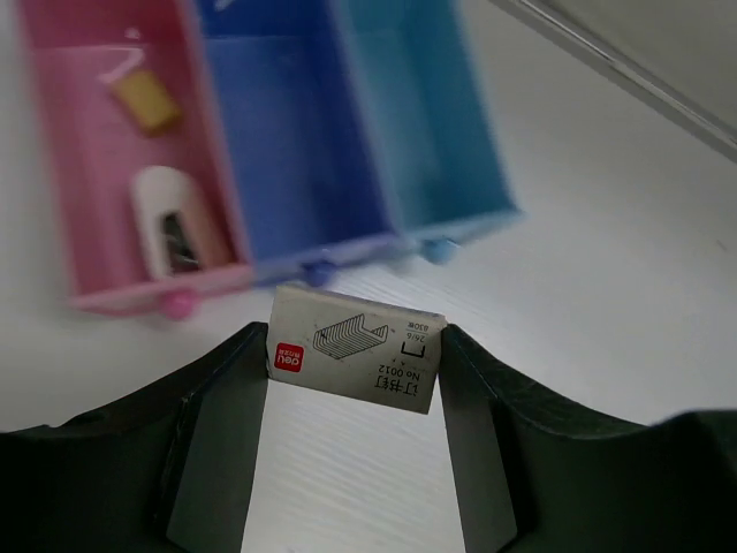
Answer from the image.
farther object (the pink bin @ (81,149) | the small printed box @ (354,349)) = The pink bin
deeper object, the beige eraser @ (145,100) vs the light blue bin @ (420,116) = The light blue bin
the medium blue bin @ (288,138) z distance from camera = 292 millimetres
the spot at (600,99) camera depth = 381 millimetres
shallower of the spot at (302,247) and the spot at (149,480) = The spot at (149,480)
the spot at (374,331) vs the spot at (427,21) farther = The spot at (427,21)
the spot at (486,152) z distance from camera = 264 millimetres
